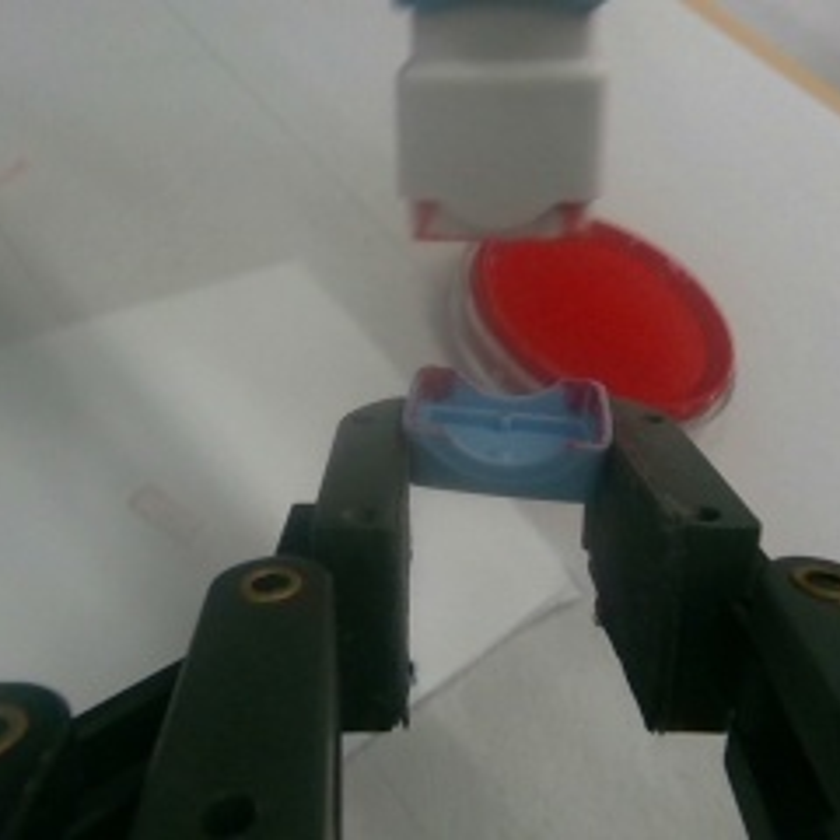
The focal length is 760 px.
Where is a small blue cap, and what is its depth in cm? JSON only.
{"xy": [505, 435], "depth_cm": 8.4}
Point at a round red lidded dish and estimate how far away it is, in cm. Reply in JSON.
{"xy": [600, 323], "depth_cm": 20.0}
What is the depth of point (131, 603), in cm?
13.3
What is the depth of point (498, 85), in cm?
8.3
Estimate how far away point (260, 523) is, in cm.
15.0
